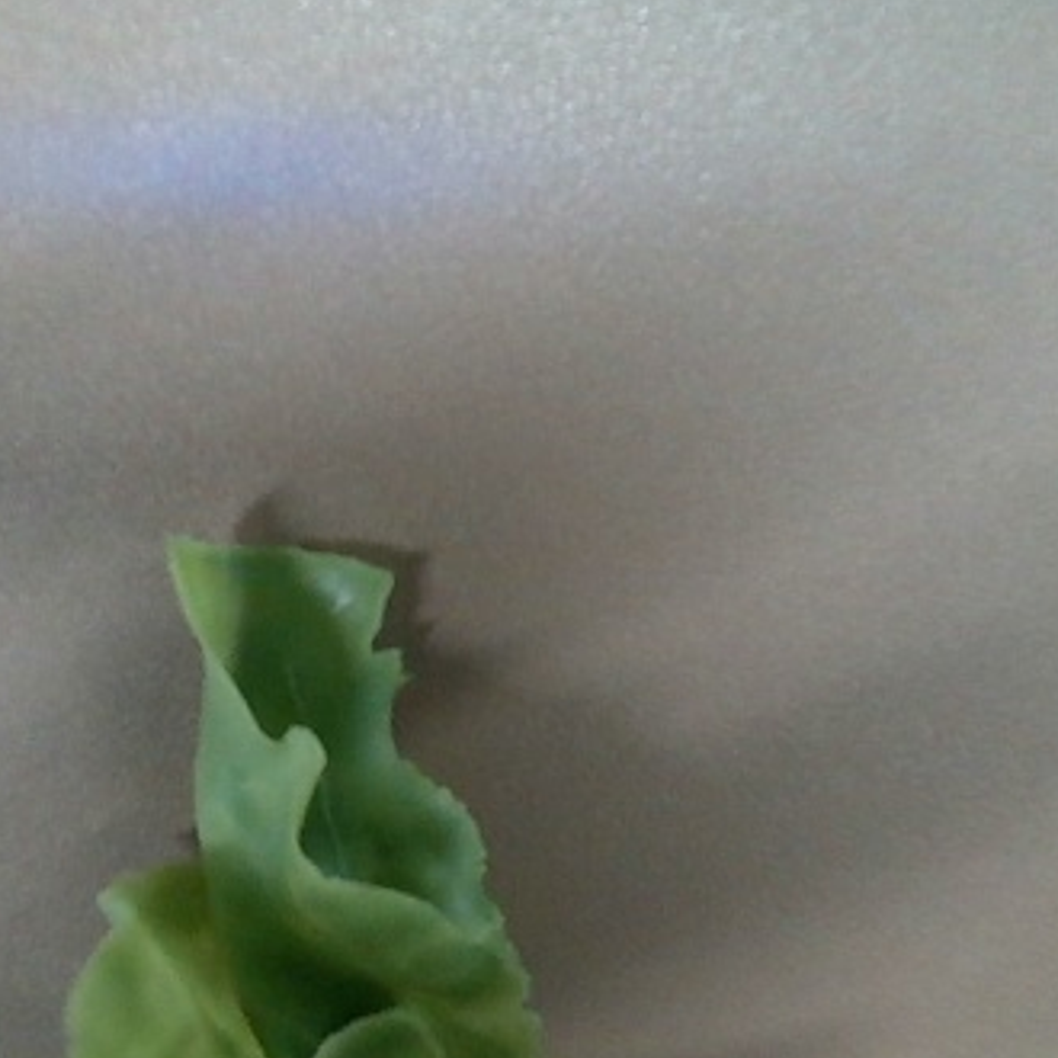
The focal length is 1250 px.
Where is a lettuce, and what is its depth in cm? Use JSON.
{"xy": [302, 1021], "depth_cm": 12.4}
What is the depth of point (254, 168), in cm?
11.6
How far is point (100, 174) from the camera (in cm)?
11.7
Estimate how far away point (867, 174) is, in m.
0.116
